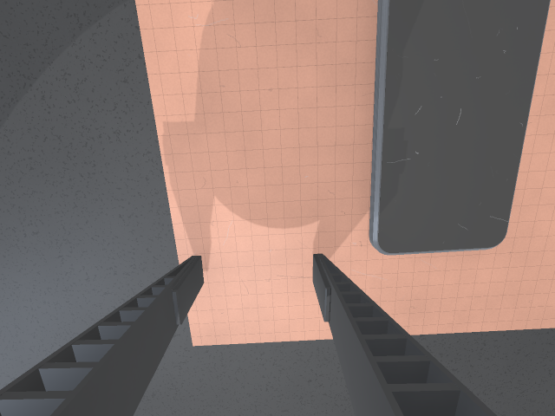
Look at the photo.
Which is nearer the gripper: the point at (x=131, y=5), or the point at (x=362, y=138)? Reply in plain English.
It's the point at (x=362, y=138).
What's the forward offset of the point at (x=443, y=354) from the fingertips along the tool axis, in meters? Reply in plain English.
Still 0.006 metres.
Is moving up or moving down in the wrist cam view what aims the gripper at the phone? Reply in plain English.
Up in the wrist-cam view.
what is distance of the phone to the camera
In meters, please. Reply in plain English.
0.104 metres, roughly.
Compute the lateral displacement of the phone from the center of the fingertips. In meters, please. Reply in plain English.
Best guess: 0.088 metres right.
